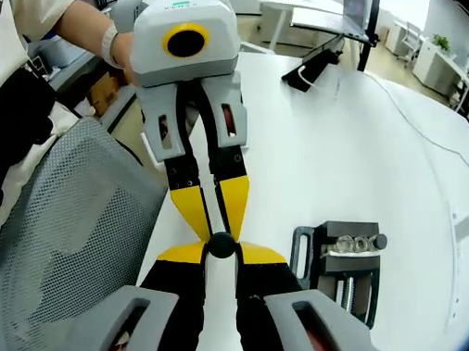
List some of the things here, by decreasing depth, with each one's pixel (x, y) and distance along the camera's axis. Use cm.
cardboard box: [105, 91]; 136.6 cm
black tool holder: [357, 269]; 14.3 cm

